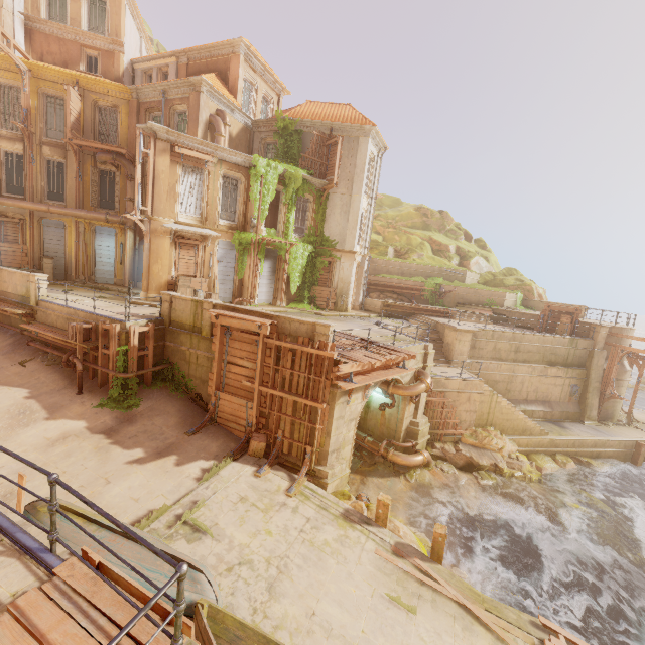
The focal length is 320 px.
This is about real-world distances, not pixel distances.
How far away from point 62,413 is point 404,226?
36912 mm

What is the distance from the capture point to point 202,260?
63.4 feet

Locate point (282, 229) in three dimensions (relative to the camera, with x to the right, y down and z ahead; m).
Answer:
(-2.72, -6.37, 22.05)

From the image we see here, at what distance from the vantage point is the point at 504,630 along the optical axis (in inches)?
330

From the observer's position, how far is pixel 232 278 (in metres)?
20.8

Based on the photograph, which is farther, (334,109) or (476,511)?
(334,109)

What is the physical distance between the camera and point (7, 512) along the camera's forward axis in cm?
414

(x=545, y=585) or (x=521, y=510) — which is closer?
(x=545, y=585)

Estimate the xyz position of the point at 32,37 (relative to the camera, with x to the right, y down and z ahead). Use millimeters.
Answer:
(-18994, -18663, 21141)

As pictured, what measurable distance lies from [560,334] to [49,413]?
29.6 m

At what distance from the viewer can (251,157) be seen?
1922 centimetres

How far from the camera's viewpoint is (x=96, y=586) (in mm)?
3342

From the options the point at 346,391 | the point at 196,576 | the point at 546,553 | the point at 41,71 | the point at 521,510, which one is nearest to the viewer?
the point at 196,576

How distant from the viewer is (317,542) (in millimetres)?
9203

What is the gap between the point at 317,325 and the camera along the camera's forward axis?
11312 millimetres

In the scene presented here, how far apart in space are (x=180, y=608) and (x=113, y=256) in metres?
25.4

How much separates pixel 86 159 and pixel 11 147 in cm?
405

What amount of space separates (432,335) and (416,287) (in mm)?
7234

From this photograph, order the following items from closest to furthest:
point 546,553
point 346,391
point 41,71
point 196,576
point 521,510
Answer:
point 196,576, point 346,391, point 546,553, point 521,510, point 41,71

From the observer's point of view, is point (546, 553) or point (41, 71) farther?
point (41, 71)

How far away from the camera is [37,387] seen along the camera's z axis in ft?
41.7

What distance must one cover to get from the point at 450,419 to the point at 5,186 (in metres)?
31.2

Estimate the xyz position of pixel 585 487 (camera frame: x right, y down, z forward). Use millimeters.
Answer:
(15683, 9844, 19266)
